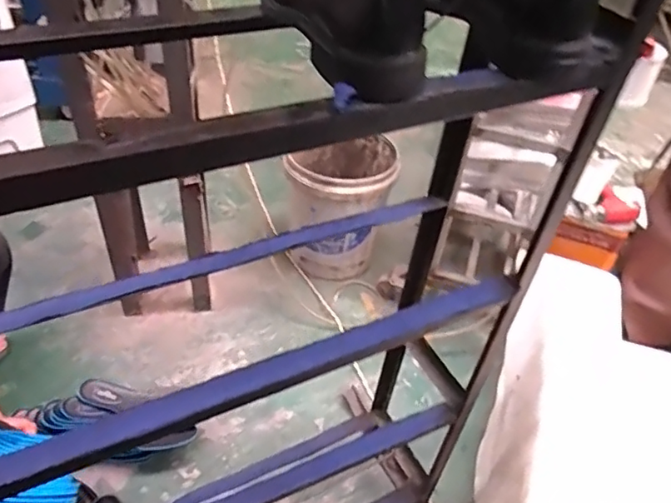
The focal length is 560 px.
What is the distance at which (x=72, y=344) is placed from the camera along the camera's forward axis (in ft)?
4.615

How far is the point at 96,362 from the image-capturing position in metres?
1.412

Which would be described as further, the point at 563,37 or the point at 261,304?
the point at 261,304

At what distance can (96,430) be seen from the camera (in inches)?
20.36

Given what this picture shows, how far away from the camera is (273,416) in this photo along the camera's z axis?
1304mm

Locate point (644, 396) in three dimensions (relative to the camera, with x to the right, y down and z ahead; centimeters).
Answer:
(59.2, 27.8, 107.4)

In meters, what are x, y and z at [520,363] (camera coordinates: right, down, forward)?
(0.398, 0.241, 1.206)

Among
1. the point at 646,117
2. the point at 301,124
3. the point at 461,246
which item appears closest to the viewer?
the point at 301,124

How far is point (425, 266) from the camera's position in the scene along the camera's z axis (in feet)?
2.961

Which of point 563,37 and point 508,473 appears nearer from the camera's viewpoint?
point 563,37

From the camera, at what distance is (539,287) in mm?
1233

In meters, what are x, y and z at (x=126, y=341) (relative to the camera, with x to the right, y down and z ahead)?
(-0.540, 0.231, 1.446)

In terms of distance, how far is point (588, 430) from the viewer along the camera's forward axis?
974 millimetres

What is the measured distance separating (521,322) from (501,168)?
0.410 meters

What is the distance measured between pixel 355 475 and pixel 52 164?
41.43 inches

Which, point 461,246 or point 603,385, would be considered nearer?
point 603,385

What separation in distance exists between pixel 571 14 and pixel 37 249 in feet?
5.287

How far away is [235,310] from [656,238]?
113.7 cm

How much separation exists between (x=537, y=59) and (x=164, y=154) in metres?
0.294

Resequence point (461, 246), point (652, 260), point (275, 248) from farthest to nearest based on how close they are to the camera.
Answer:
1. point (461, 246)
2. point (652, 260)
3. point (275, 248)

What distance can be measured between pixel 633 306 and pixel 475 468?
65.2 cm

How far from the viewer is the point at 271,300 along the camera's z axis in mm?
1594

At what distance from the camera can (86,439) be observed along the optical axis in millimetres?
511
